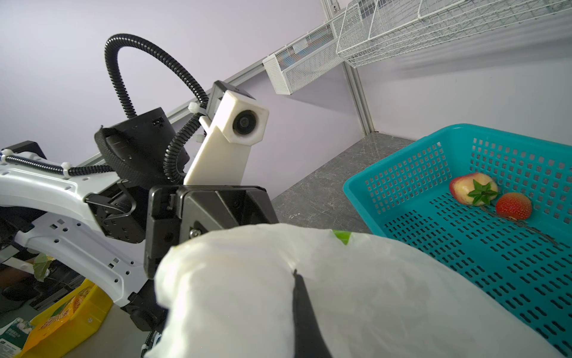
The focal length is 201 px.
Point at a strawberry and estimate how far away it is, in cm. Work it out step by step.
Pixel: (514, 206)
Endpoints: (512, 218), (517, 193)
Apparent size = √((517 - 512)² + (218 - 193)²) = 25 px
Actual size ≈ 3.7 cm
Depth = focal length · actual size / apparent size = 201 · 3.7 / 25 = 29.7 cm
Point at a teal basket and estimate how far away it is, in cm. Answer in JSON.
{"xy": [402, 185], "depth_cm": 42.5}
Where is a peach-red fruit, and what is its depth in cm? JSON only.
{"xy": [471, 192], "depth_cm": 33.8}
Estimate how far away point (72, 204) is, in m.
0.25
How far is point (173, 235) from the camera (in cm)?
15.4
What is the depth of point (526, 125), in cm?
37.7
